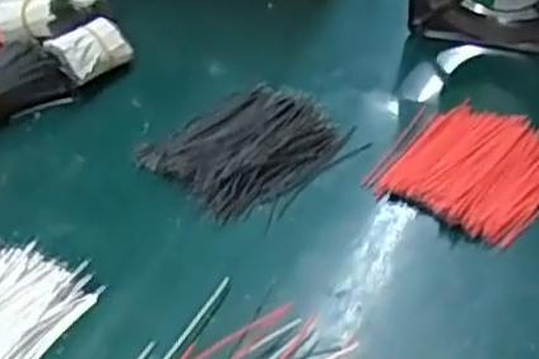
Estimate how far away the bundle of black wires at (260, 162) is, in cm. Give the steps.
Edges: (137, 160), (356, 153)
Real size ≈ 12.6 cm
Size in pixels = √((356 − 137)² + (160 − 153)²) = 219 px
Focal length ≈ 830 px
Distance = focal length × real size / size in pixels = 830 × 12.6 / 219 = 47.8 cm
